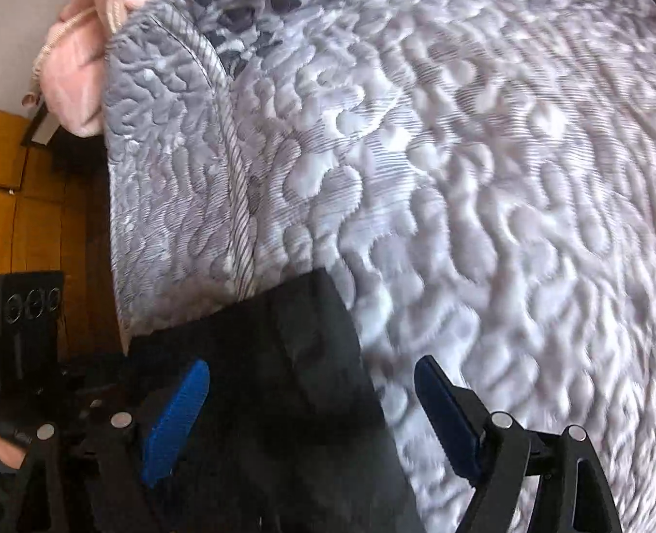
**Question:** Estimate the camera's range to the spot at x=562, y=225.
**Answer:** Estimated at 11.0 cm.

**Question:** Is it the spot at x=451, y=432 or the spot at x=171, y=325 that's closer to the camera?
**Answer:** Going with the spot at x=451, y=432.

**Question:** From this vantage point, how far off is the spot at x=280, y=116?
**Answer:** It's 16.5 cm away.

